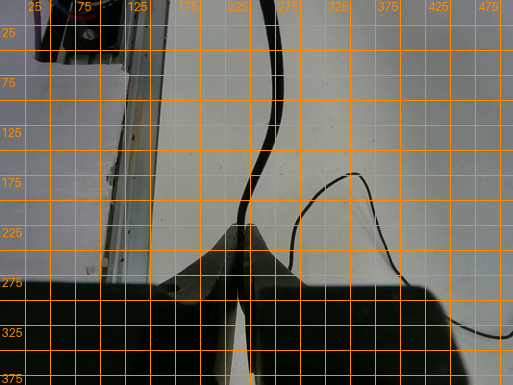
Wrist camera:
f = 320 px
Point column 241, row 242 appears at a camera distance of 4.7 inches.
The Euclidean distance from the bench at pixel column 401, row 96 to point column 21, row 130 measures 17.9 inches.
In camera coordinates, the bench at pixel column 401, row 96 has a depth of 15.4 inches.
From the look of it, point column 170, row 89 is 15.2 inches from the camera.
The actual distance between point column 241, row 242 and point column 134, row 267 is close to 8.4 inches.
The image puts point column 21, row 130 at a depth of 13.9 inches.
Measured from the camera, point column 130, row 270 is 11.5 inches away.
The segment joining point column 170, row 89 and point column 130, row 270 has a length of 8.7 inches.
